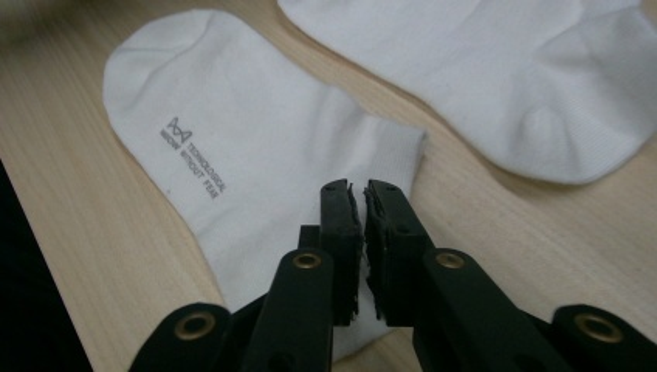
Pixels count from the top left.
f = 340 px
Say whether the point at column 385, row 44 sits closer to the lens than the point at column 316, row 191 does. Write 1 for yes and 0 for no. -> 0
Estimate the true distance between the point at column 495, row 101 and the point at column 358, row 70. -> ~5.8 cm
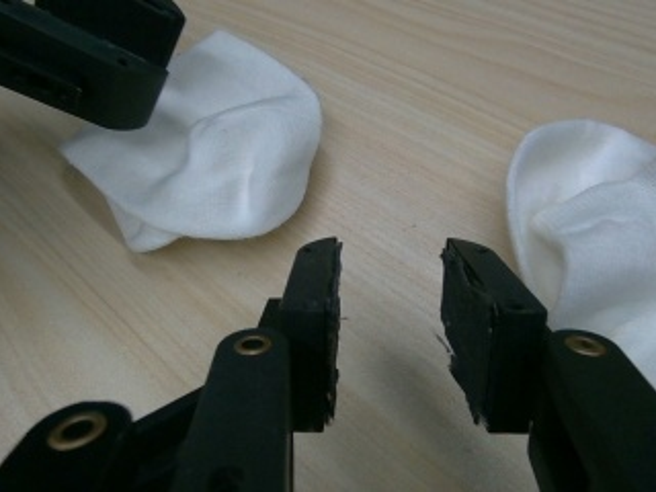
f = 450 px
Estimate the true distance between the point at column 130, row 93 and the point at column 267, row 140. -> ~4.1 cm
